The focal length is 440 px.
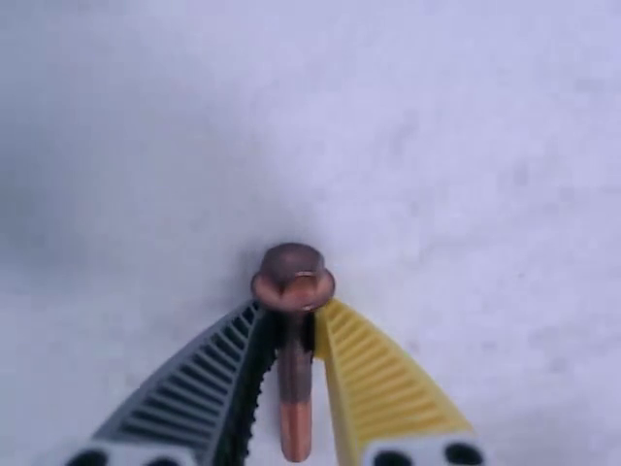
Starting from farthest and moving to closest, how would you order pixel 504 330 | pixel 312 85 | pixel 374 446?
pixel 504 330 → pixel 312 85 → pixel 374 446

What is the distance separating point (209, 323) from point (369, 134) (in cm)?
6.8

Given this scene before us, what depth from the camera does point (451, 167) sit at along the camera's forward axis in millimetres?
110

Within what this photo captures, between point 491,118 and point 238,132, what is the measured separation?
0.061m

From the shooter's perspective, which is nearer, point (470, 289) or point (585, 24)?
point (585, 24)

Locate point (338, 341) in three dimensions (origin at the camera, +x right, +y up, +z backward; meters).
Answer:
(0.006, -0.026, -0.107)

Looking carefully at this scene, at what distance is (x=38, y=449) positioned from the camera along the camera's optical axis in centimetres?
13.9

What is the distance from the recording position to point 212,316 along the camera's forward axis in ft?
0.405

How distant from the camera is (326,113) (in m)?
0.105

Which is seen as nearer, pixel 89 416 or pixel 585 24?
pixel 585 24

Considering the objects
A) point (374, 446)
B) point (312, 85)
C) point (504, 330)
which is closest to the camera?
point (374, 446)

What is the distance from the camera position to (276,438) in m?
0.140

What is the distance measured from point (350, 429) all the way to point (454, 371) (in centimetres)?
5.7

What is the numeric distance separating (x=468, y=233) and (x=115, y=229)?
92 mm

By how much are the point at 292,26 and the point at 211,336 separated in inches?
2.90

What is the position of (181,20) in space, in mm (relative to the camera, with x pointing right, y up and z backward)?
(-29, 47, -97)

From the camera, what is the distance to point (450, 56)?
3.96 inches

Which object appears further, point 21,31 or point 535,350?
point 535,350

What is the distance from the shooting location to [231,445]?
8.3 cm

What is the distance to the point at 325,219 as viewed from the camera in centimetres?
11.4

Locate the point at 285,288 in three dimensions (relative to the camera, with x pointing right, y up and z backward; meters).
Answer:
(-0.006, -0.013, -0.108)

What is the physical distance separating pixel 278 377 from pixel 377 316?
0.106ft

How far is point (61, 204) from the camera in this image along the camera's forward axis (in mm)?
111
